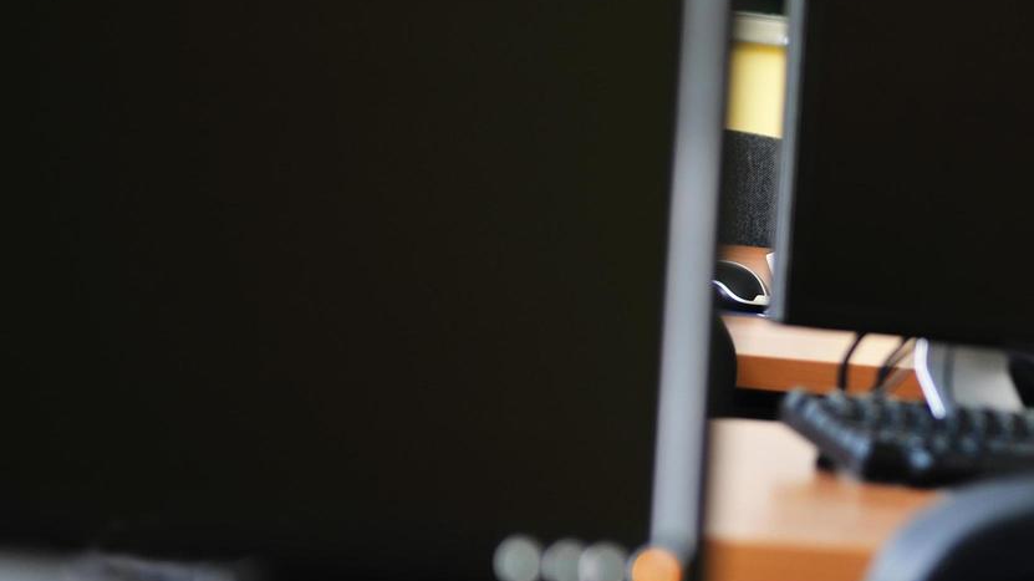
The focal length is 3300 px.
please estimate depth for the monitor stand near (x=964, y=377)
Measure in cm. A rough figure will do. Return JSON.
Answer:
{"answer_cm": 248}
